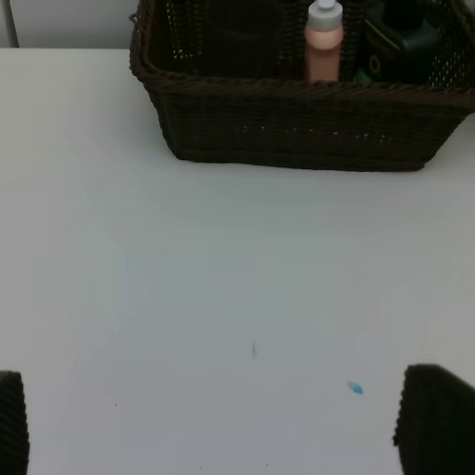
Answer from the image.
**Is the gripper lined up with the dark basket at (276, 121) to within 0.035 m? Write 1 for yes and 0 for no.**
0

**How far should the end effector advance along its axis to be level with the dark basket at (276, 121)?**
The dark basket at (276, 121) is 0.392 m ahead.

